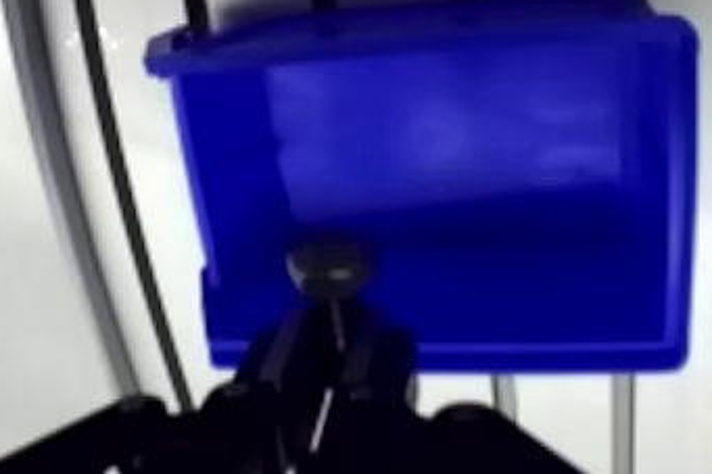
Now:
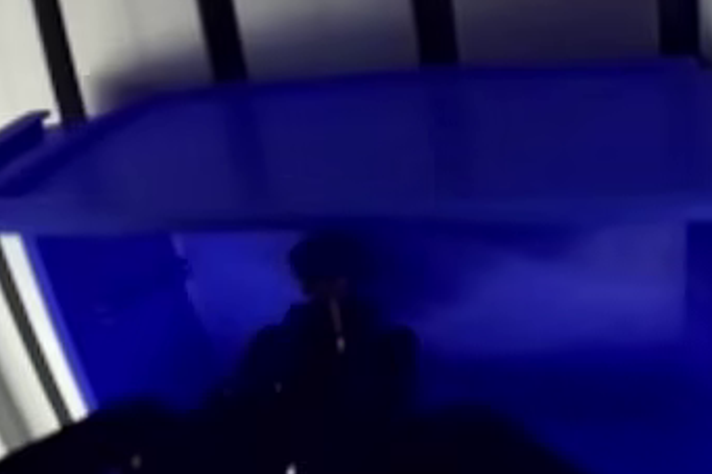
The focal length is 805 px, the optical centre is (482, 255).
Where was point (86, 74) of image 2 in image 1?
[214, 1]
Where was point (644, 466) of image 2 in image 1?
[599, 266]
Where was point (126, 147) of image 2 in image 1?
[279, 32]
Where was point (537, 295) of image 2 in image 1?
[524, 150]
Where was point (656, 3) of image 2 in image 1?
out of view
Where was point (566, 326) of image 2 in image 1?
[543, 173]
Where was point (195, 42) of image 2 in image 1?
out of view
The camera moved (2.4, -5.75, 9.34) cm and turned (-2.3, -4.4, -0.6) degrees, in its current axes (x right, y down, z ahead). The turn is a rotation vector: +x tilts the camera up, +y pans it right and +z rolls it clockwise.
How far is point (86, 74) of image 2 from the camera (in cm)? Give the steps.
Same point in image 1: (214, 1)
Lens distortion: too large to triangulate
Depth ≈ 18.0 cm
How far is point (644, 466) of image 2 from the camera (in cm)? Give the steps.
Same point in image 1: (599, 266)
Lens distortion: too large to triangulate
Depth ≈ 18.4 cm
